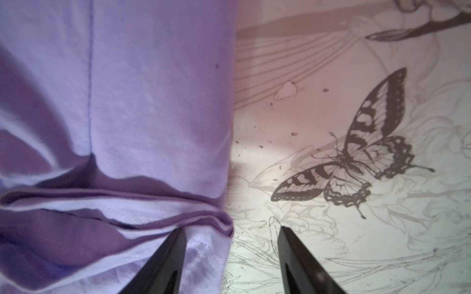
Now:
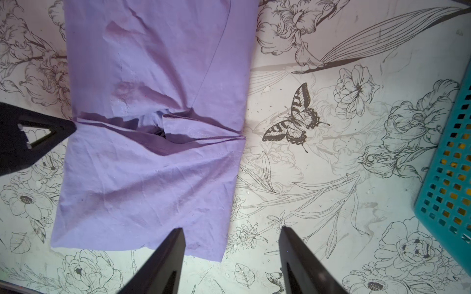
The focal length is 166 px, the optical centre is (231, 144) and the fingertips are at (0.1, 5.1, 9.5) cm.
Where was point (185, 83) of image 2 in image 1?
[49, 92]
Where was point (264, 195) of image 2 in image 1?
[272, 272]
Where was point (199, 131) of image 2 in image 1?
[123, 211]
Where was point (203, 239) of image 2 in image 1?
out of view
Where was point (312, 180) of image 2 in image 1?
[364, 256]
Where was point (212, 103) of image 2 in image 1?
[137, 146]
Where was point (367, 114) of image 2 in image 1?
out of view
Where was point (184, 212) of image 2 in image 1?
out of view
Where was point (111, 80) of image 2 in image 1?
out of view
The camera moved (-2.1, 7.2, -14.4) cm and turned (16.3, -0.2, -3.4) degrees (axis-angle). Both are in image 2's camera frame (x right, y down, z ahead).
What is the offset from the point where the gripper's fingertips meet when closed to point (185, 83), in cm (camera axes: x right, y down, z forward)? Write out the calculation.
In image 1: (49, 92)
Lens distortion: small
Corrected for the turn = (49, 92) rotated by (-16.3, 0.2, 3.4) degrees = (62, 131)
Parallax in x = 62 - 185 = -123 px
Pixels from centre = 62 - 231 = -169 px
Depth = (focal length · move right - pixels from centre · move ahead) / parallax = (166 · (-2.1) - (-169) · (-14.4)) / (-123) = (-348.6 - 2433.6) / (-123) = -2782.2 / (-123) = 22.6 cm
Right of the camera ≈ -6.3 cm
Down from the camera ≈ -7.7 cm
From the fingertips = (right, down, depth) - fingertips = (-6.3, -7.7, 22.6) - (0.1, 5.1, 9.5) = (-6.4, -12.8, 13.1) cm
Between the fingers? no
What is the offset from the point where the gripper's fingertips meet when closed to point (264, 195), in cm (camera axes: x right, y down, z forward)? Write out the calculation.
In image 1: (272, 272)
Lens distortion: small
Corrected for the turn = (272, 272) rotated by (-16.3, 0.2, 3.4) degrees = (275, 376)
Parallax in y = 376 - 195 = 181 px
Pixels from centre = 376 - 144 = 232 px
Depth = (focal length · move down - pixels from centre · move ahead) / parallax = (166 · 7.2 - 232 · (-14.4)) / 181 = (1195.2 - (-3340.8)) / 181 = 4536 / 181 = 25.1 cm
Right of the camera ≈ 4.9 cm
Down from the camera ≈ 7.3 cm
From the fingertips = (right, down, depth) - fingertips = (4.9, 7.3, 25.1) - (0.1, 5.1, 9.5) = (4.8, 2.2, 15.6) cm
Between the fingers? no
